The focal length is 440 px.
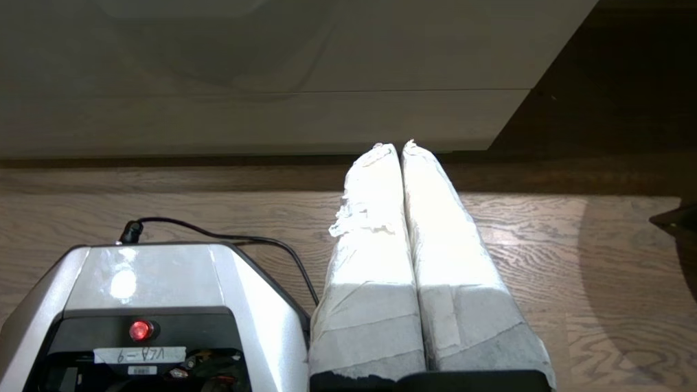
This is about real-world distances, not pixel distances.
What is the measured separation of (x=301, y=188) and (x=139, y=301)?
38.1 cm

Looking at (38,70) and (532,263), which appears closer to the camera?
(38,70)

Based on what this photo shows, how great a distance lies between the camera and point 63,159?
0.957 m

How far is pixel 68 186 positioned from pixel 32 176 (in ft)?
0.308

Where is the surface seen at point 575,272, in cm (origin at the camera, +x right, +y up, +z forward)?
(43.3, -14.6, 82.7)

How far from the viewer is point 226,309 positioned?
61.9 centimetres

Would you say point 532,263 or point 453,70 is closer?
point 453,70

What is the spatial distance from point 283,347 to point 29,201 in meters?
0.719

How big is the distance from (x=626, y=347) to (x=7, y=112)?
1.113 meters

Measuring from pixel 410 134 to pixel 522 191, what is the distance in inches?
11.23

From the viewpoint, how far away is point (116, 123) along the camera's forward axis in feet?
2.316

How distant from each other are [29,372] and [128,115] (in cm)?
37.0

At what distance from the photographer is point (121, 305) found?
2.055 ft

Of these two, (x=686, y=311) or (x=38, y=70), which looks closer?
(x=38, y=70)

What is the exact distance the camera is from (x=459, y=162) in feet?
2.911

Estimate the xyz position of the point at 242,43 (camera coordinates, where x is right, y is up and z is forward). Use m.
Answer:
(-0.111, 0.162, 0.472)

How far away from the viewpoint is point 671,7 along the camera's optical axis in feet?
3.024

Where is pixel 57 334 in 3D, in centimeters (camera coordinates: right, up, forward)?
(-40.7, -19.4, 63.2)

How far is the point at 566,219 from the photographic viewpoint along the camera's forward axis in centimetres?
84.7

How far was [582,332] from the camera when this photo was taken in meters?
0.811

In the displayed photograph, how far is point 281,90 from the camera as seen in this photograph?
0.583 metres
